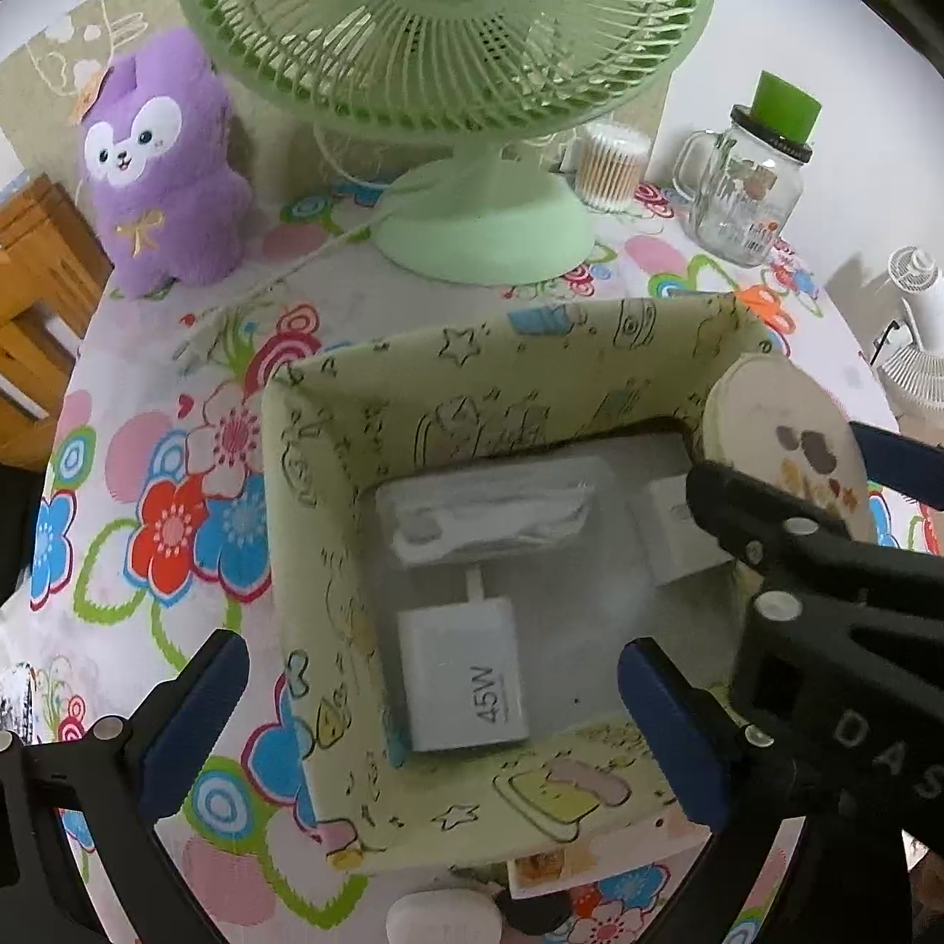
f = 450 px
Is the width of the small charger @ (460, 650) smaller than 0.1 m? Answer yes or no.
Yes.
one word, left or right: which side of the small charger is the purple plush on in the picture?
left
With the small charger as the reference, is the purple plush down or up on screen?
up
